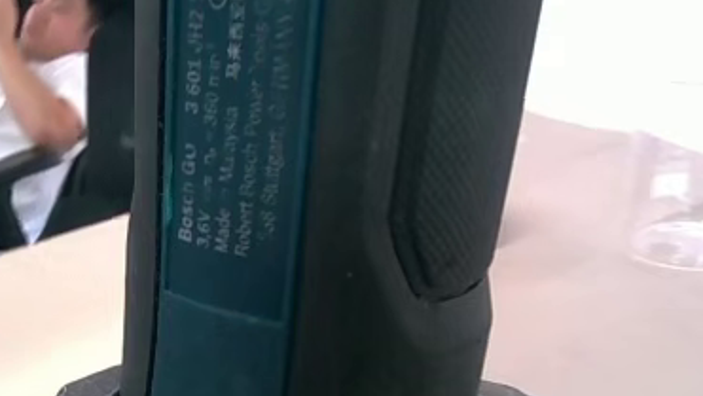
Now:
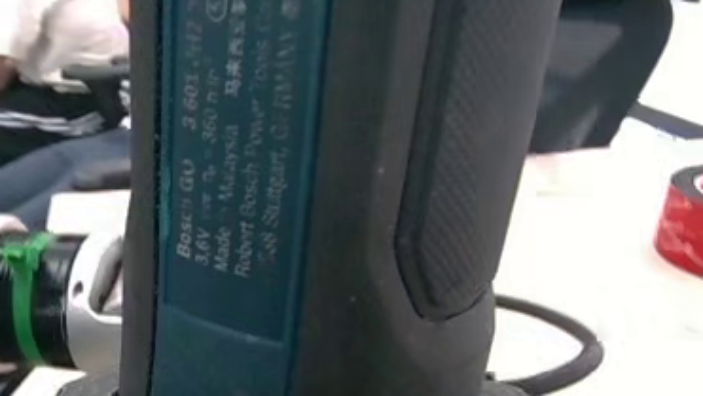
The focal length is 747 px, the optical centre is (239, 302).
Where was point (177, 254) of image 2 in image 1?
moved
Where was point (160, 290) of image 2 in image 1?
on the gripper
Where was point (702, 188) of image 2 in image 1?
hidden
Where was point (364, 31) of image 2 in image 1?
on the gripper
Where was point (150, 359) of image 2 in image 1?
on the gripper
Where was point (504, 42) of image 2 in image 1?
on the gripper
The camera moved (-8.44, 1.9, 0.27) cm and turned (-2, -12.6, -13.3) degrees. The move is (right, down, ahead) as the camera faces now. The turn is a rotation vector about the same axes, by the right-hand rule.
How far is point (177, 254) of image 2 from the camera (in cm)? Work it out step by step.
Match in image 1: it moved, so can't triangulate
Depth by eye ≈ 6.4 cm
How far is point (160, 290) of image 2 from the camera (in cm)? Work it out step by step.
Match in image 1: it moves with the camera, so can't triangulate
Depth by eye ≈ 6.6 cm
